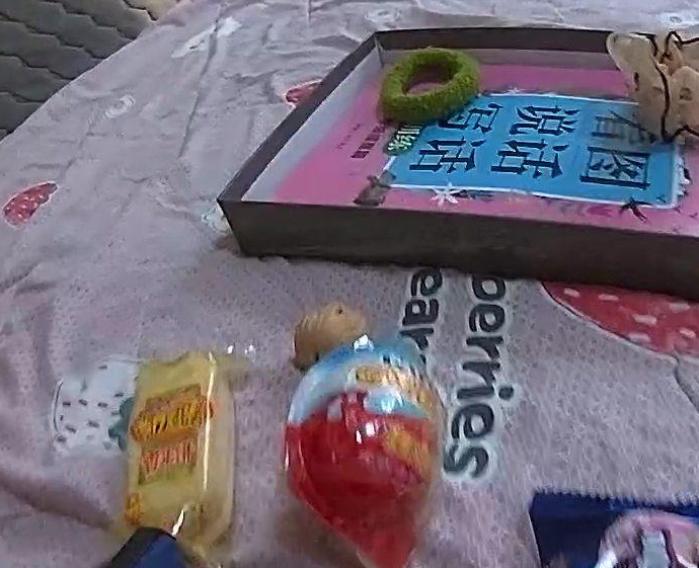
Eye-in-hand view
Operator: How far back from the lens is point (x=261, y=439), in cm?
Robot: I'd estimate 24.2 cm.
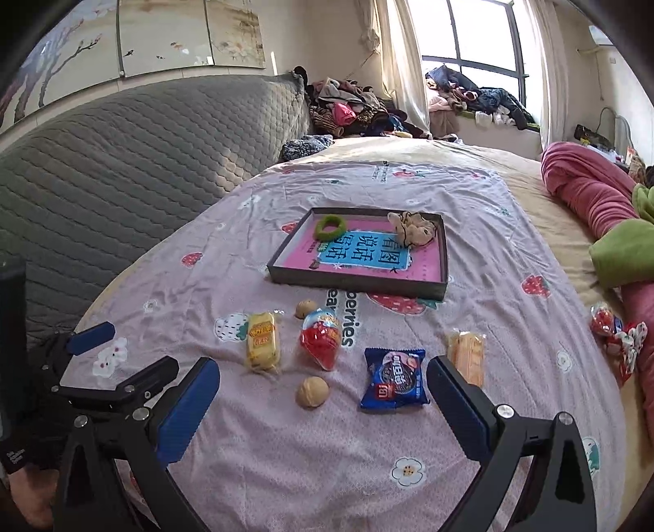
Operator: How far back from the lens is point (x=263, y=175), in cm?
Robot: I'd estimate 92.5 cm.
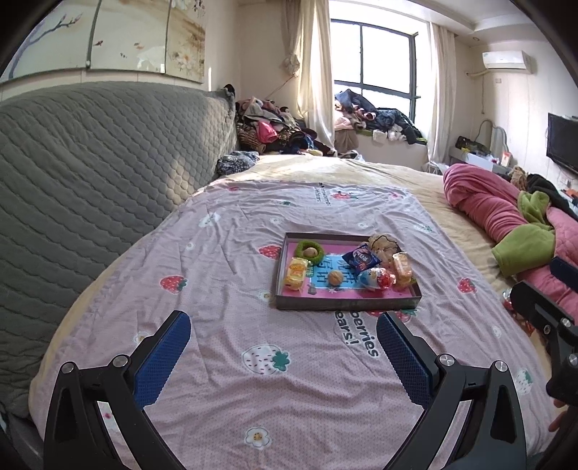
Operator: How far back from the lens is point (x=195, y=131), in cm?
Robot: I'd estimate 102.4 cm.
